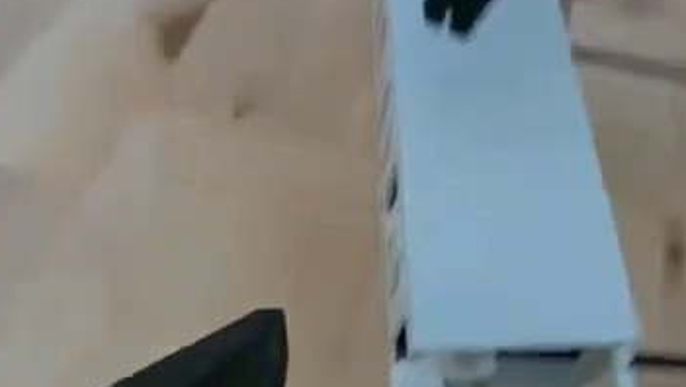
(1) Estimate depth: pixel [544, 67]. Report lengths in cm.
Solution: 18.2 cm
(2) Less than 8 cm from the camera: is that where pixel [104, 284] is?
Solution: Nope
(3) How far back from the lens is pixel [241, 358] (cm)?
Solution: 8.9 cm
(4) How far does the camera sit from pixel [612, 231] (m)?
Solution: 0.151 m
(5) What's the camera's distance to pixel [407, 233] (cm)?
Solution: 15.0 cm
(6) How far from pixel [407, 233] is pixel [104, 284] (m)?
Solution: 0.095 m
